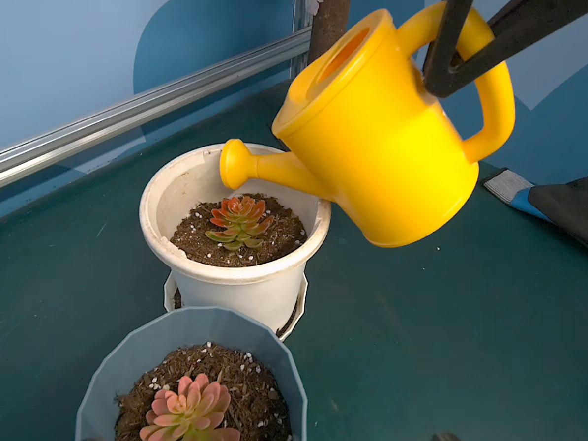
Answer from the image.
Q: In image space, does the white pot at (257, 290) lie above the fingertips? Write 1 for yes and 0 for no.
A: 1.
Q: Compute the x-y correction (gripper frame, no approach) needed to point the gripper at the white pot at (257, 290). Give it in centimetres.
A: In the end effector's frame, pointing the fingers straight at the white pot at (257, 290) calls for a shift of 1.0 centimetres to the left and 5.9 centimetres down.
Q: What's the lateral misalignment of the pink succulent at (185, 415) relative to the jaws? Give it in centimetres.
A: From here, 5.5 centimetres to the left.
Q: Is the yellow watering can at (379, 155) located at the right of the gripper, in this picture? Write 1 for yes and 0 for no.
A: 1
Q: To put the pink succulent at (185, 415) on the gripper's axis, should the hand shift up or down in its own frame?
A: For pointing at the pink succulent at (185, 415), the required vertical shift in the gripper frame is down.
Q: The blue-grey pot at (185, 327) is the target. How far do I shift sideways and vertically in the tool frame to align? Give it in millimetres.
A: To center the blue-grey pot at (185, 327) on the tool axis, the gripper moves 64 millimetres to the left and 74 millimetres down.
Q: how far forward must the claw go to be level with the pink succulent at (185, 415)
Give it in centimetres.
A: That'd be 8.6 centimetres.
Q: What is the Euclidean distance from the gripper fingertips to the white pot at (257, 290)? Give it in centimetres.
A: The fingertips are 16.9 centimetres from the white pot at (257, 290).
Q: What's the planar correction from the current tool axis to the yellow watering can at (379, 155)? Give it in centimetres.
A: The sideways and vertical offset from the gripper's axis to the yellow watering can at (379, 155) is 6.7 centimetres to the right and 4.5 centimetres up.
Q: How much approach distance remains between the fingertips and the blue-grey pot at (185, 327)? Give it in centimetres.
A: Close to 13.6 centimetres.
